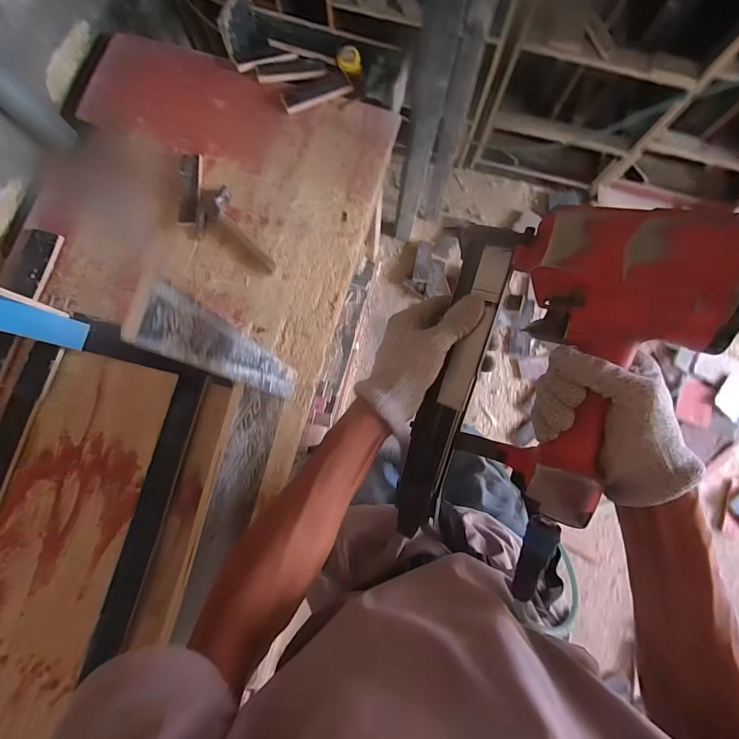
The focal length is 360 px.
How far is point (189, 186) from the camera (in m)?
0.869
